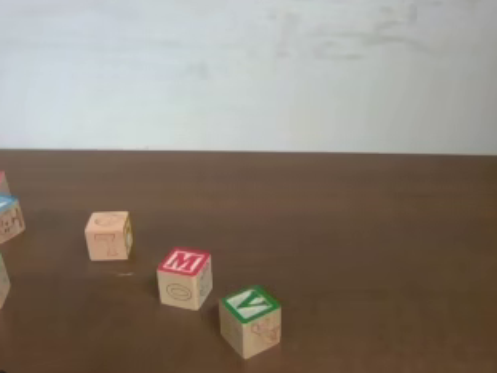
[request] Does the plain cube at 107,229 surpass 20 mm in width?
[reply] yes
